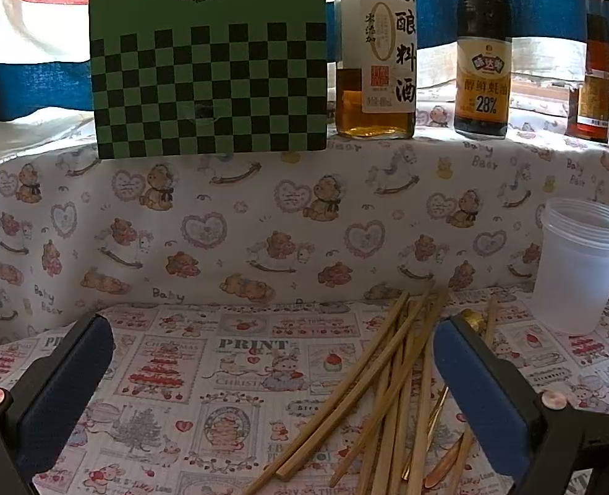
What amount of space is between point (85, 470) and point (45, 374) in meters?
0.150

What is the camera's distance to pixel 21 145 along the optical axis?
283 millimetres

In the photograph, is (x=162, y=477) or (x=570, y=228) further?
(x=570, y=228)

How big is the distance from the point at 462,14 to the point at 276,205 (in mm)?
271

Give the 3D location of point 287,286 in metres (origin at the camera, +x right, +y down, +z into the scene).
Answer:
(-0.014, 0.034, 0.335)

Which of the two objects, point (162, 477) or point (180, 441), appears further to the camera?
point (180, 441)

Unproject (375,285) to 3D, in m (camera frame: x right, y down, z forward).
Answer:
(0.065, 0.035, 0.344)

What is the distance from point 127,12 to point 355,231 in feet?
0.820

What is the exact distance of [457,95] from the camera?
351mm

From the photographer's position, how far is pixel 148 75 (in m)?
0.231

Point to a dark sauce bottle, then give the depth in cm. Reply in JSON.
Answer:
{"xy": [481, 41], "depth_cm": 30.2}

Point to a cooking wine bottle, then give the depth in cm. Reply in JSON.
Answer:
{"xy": [374, 21], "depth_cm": 26.3}

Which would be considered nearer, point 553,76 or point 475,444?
point 475,444

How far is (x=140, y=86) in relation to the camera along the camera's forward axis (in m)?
0.234

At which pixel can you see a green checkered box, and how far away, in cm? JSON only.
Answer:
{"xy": [211, 65], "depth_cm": 23.4}

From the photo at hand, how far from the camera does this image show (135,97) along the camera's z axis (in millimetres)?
238

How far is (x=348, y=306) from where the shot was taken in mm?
348

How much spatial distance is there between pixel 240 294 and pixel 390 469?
0.203m

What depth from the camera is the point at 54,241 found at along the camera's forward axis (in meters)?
0.293

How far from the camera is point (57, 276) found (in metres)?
0.300
